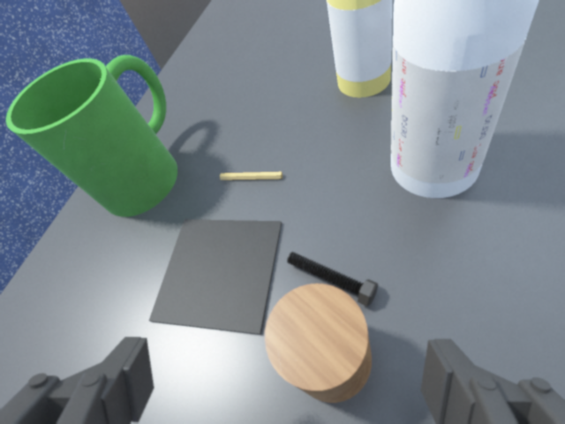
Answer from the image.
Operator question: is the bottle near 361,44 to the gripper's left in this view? nope
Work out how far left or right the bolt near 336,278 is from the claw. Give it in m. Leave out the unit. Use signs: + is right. 0.027
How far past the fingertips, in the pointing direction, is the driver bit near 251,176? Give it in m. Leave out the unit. 0.149
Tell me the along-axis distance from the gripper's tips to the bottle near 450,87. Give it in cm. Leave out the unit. 5.7
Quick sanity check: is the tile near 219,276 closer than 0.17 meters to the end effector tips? yep
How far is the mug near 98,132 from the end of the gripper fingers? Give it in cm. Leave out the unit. 17.4
